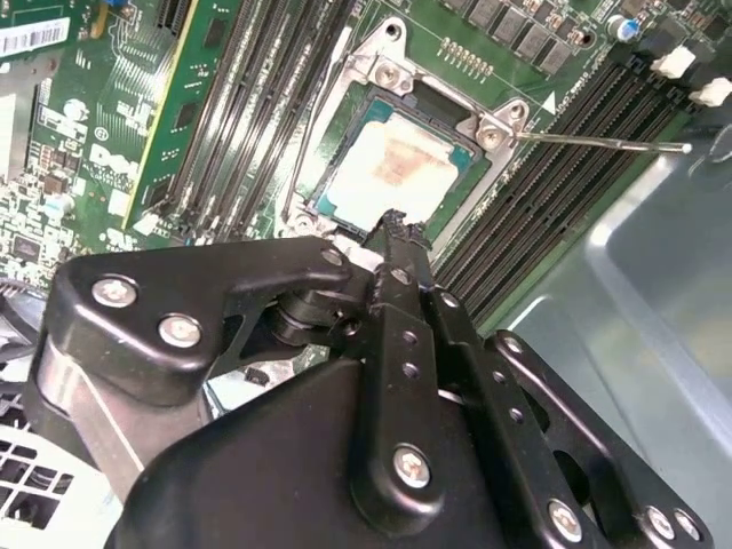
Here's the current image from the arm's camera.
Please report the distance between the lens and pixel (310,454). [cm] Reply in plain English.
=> The camera sees pixel (310,454) at a depth of 6.4 centimetres.
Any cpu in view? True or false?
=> True.
